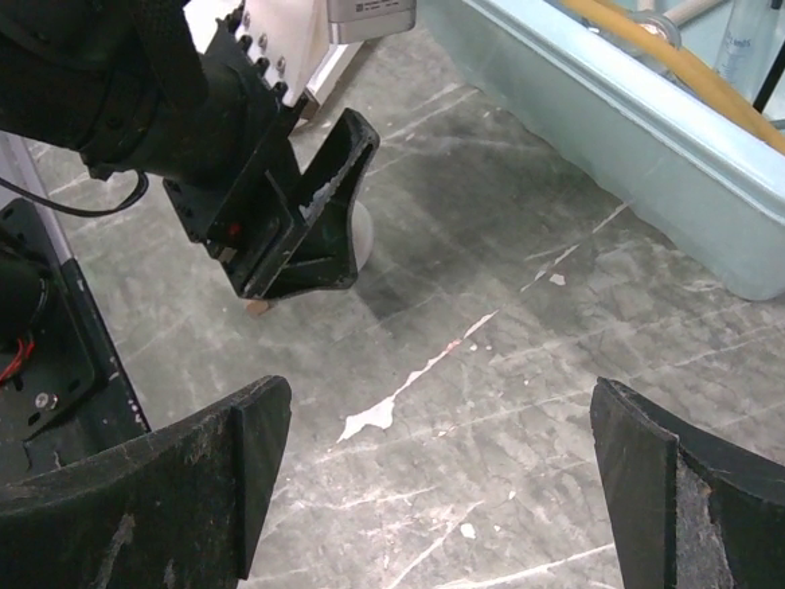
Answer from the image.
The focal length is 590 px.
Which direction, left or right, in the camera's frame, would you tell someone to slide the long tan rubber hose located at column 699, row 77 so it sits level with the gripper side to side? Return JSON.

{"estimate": "left"}

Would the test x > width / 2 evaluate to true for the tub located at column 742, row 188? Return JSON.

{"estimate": "yes"}

